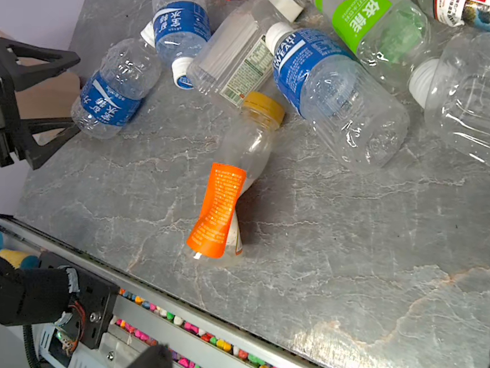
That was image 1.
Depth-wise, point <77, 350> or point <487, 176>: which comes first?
point <487, 176>
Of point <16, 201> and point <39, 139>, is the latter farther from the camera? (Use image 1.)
Nope.
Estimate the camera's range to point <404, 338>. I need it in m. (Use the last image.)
0.262
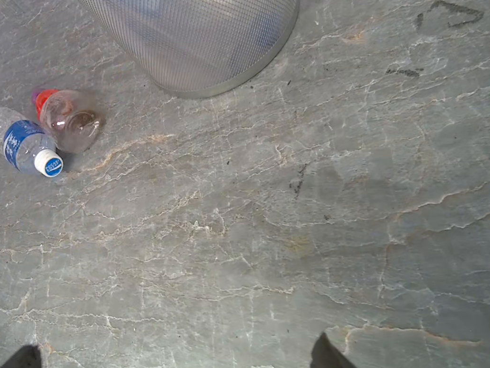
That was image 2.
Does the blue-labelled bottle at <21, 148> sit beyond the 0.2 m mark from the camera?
Yep.
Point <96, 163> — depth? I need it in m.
0.404
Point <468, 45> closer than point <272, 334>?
Nope.
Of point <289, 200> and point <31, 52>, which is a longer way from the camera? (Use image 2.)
point <31, 52>
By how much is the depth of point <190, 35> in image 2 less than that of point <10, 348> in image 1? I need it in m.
0.369
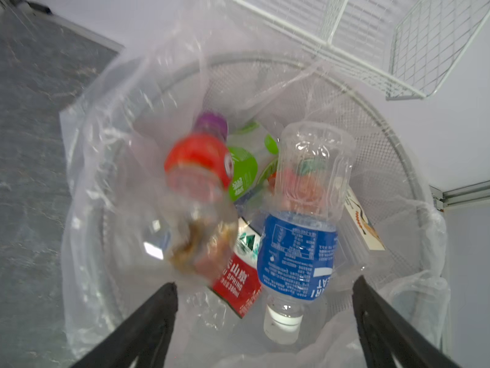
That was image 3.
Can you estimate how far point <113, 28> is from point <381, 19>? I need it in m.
0.529
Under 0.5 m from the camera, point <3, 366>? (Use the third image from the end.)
Nope.
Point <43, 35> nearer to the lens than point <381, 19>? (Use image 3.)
Nope.
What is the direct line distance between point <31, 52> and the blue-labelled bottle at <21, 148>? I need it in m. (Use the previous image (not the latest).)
0.282
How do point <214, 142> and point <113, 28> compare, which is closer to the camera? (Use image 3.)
point <214, 142>
